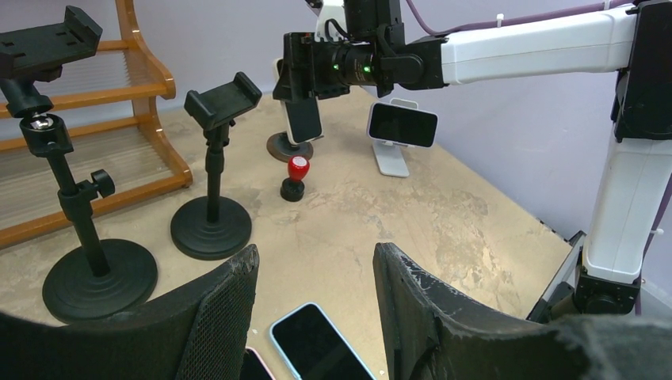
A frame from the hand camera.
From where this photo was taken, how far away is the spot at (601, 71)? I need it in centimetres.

33.4 centimetres

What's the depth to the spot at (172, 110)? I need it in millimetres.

672 millimetres

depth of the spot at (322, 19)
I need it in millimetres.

494 millimetres

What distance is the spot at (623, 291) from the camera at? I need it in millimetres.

426 millimetres

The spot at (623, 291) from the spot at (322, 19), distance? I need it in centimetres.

54.4 centimetres

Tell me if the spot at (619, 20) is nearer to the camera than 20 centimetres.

No

